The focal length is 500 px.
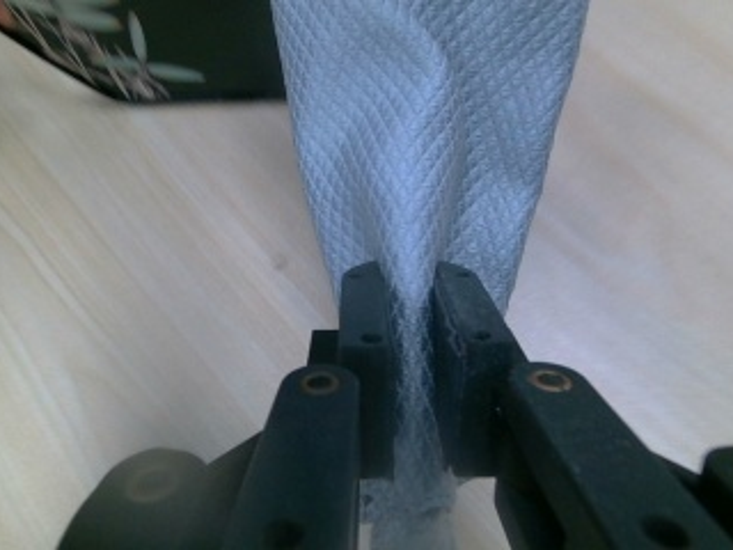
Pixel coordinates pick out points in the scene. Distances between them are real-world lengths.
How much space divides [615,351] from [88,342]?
0.182 m

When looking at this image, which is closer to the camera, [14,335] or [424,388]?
[424,388]

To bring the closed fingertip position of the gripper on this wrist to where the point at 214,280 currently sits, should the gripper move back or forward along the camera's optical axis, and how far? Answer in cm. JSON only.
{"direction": "forward", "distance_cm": 6.8}

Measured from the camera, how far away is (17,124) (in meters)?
0.207

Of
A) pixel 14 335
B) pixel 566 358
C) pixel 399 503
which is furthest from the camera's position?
pixel 14 335

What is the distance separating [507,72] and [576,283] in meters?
0.090

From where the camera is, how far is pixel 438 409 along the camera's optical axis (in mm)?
91

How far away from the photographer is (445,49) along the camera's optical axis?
101 mm

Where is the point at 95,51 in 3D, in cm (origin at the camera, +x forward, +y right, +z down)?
(17.7, -9.8, -8.0)

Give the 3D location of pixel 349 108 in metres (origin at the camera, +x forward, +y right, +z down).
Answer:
(0.104, -0.004, -0.035)

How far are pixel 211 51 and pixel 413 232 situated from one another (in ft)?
0.407

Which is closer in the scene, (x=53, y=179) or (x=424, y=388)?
(x=424, y=388)

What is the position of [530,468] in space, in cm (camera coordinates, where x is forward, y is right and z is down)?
(6.6, 2.2, 2.6)

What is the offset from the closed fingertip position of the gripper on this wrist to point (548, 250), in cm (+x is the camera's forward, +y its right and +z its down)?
(5.9, 5.5, -1.5)

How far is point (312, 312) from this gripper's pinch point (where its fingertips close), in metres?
0.067

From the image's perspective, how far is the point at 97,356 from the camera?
0.177 metres

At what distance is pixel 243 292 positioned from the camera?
7.00 inches

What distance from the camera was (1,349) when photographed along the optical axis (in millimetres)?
181

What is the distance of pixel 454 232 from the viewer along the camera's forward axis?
3.96 inches

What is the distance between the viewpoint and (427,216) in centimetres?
9.6

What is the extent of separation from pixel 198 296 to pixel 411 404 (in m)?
0.111

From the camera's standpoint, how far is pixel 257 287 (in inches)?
7.00

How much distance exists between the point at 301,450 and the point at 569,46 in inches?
3.72

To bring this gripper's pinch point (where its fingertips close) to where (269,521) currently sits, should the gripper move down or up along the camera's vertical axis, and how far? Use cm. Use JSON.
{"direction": "down", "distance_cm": 1.7}

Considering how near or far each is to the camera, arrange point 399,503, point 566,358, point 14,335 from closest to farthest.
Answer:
point 399,503
point 566,358
point 14,335

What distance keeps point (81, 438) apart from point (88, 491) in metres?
0.018

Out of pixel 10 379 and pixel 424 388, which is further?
pixel 10 379
